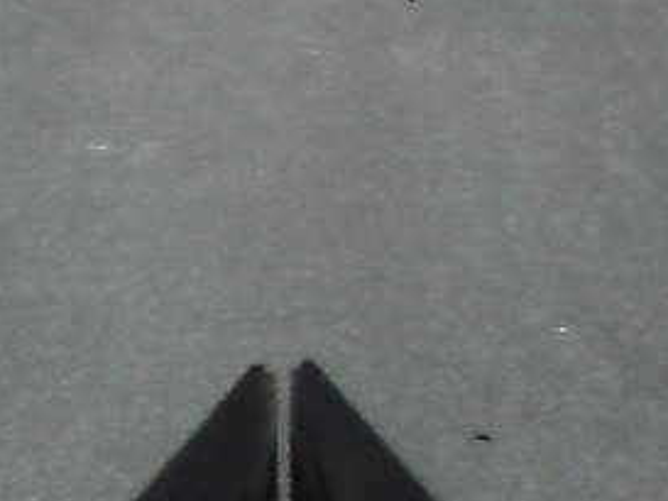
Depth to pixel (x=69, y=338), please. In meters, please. 0.296 m.
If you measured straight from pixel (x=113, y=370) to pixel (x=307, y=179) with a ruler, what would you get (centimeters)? 9.9 cm.
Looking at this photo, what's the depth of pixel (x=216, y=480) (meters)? 0.097 m.
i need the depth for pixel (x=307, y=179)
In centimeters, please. 35.6 cm.
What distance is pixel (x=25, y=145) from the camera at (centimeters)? 36.2 cm.
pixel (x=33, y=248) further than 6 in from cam Yes.
